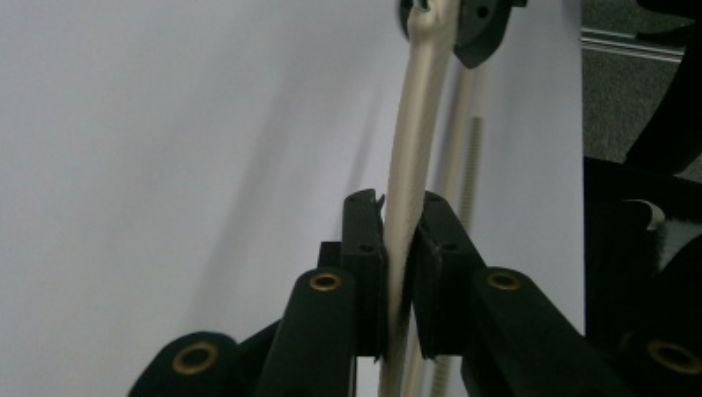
For this image, determine the depth of pixel (87,161). Report lengths in millimeters. Tell me briefly.
In this image, the depth of pixel (87,161) is roughly 224 millimeters.
For this image, determine the depth of pixel (210,203). Report lengths in millimeters. Tell me briefly.
In this image, the depth of pixel (210,203) is roughly 209 millimeters.
For this image, determine the depth of the cream bar at (410,164). Report lengths in millimeters. Tell me briefly.
In this image, the depth of the cream bar at (410,164) is roughly 85 millimeters.
For this image, determine the depth of pixel (78,20). Report lengths in millimeters. Tell me briefly.
In this image, the depth of pixel (78,20) is roughly 277 millimeters.
For this image, determine the depth of pixel (224,34). Report lengths in millimeters. Tell me briefly.
In this image, the depth of pixel (224,34) is roughly 266 millimeters.
For this image, determine the depth of pixel (180,127). Report lengths in millimeters. Tell me briefly.
In this image, the depth of pixel (180,127) is roughly 233 millimeters.
Of pixel (540,200) and pixel (256,23), is the latter farther from the camera? Write 1 for yes and 0 for no.
1
Between pixel (256,23) and the cream bar at (410,164), what's the distance? Report lengths in millimeters. Tell me briefly.
From pixel (256,23) to the cream bar at (410,164) it is 232 millimeters.
